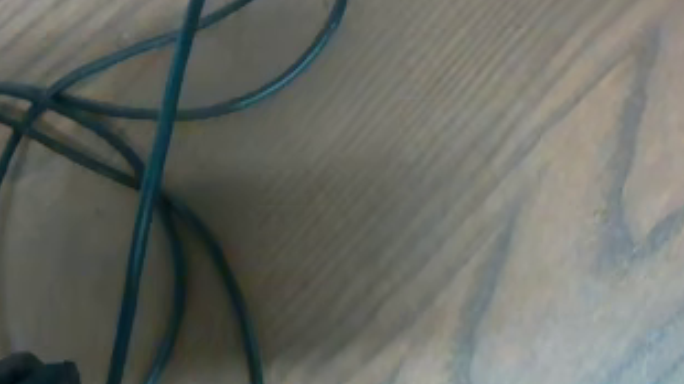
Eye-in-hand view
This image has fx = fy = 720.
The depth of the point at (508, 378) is 282 millimetres.
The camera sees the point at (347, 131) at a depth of 320 millimetres.
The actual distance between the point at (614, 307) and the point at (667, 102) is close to 94 millimetres.
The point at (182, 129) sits 332 millimetres from the camera.
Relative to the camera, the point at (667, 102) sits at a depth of 302 millimetres.
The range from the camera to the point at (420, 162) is 311 millimetres.
